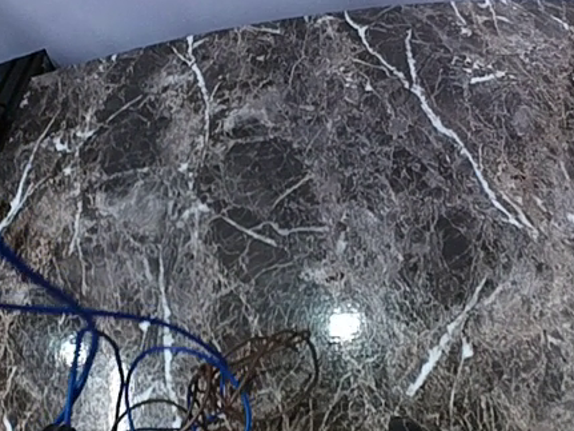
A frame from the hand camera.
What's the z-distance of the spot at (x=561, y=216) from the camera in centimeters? 27.4 cm
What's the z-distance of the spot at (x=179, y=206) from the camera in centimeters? 31.2 cm
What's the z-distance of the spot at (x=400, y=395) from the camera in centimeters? 22.5 cm
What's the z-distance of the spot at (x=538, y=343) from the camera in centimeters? 23.0 cm
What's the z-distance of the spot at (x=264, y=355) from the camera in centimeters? 24.6 cm
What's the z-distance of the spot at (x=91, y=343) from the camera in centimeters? 25.7 cm
